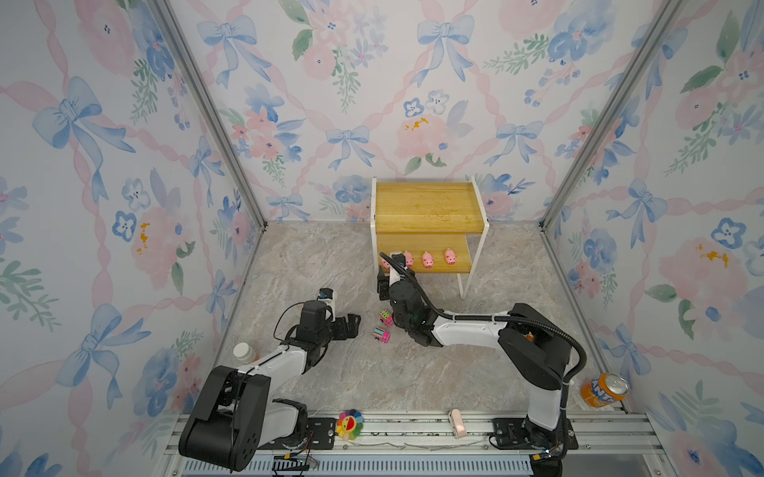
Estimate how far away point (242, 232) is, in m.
1.12
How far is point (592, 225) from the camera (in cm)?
100.3
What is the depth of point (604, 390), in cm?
73.0
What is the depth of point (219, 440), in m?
0.41
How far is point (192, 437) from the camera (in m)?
0.42
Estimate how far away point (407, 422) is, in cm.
78.9
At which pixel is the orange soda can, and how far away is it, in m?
(608, 388), 0.722 m
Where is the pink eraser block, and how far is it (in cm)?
(461, 431), 74.1 cm
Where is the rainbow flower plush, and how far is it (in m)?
(350, 423), 0.763 m
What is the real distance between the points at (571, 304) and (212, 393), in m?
1.05
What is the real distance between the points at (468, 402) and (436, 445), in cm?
13.9
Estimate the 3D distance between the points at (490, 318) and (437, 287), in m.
0.49
